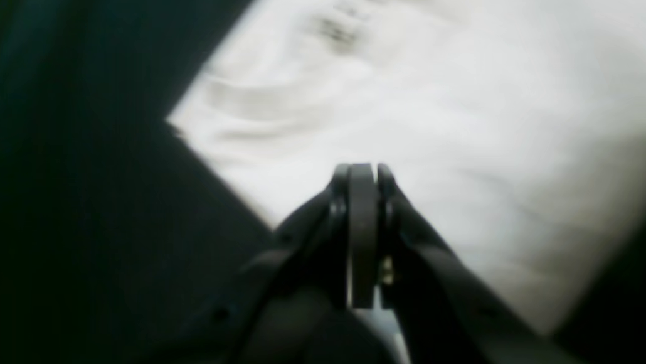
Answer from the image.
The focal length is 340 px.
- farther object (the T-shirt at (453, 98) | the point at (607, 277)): T-shirt at (453, 98)
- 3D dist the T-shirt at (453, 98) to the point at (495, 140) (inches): 1.2
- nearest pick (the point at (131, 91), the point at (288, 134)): point at (288, 134)
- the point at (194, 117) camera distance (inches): 9.0
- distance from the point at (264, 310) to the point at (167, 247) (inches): 6.8
